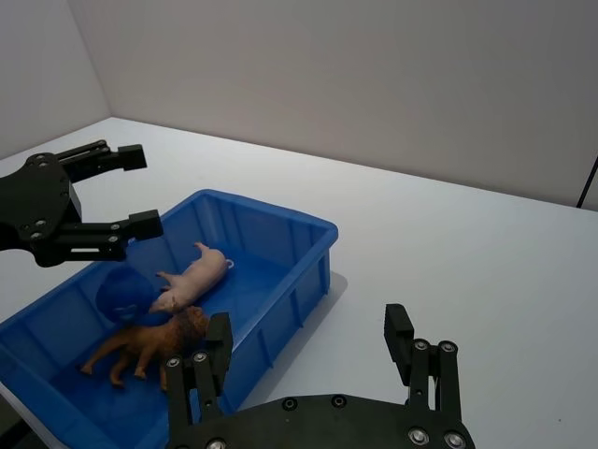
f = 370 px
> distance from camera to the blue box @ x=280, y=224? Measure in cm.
Roughly 36.7 centimetres.
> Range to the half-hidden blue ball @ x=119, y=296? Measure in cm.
Roughly 31.3 centimetres.
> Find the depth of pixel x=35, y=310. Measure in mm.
Roughly 289 millimetres from the viewpoint.
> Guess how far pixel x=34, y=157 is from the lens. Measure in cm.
25.6 centimetres, roughly.
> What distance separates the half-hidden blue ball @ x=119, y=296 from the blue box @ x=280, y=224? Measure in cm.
About 15.9 centimetres apart.
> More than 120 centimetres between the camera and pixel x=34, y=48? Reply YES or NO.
NO
